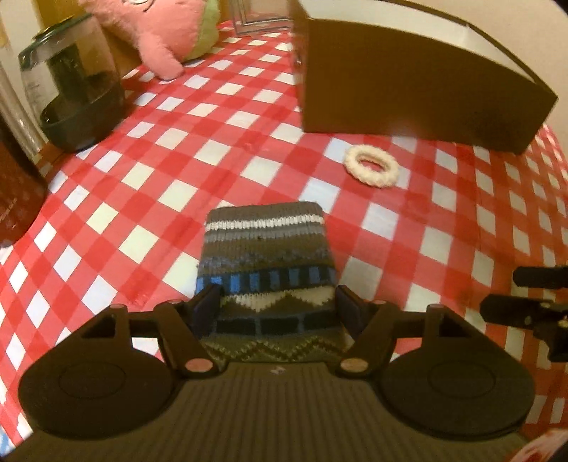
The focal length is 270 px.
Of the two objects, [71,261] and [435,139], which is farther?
[435,139]

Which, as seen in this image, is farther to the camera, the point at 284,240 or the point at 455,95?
the point at 455,95

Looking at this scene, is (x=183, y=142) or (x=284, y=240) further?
(x=183, y=142)

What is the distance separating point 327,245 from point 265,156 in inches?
4.41

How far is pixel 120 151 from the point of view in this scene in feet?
0.813

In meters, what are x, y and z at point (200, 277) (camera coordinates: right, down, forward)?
(-0.047, 0.032, 0.156)

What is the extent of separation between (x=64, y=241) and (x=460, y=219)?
368mm

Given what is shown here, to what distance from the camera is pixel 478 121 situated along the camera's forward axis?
0.219 m

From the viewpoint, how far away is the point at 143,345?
0.476 ft

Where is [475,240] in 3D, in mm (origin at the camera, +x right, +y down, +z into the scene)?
(177, 13, 188)

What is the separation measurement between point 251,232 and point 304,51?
0.520 ft

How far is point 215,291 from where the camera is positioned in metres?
0.140

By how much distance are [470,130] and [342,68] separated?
0.585ft

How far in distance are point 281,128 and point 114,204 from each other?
180mm

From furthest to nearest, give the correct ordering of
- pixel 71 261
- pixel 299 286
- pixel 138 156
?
1. pixel 138 156
2. pixel 71 261
3. pixel 299 286

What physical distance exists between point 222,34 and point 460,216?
1.686 ft

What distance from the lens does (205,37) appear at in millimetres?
322

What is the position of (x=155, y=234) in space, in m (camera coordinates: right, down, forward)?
(-0.097, 0.007, 0.195)

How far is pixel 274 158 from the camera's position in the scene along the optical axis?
0.767 ft

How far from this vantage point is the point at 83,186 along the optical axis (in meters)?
0.225

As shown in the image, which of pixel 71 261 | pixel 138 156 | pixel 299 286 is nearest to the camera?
pixel 299 286

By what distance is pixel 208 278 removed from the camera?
155mm

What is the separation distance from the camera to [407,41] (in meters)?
0.156
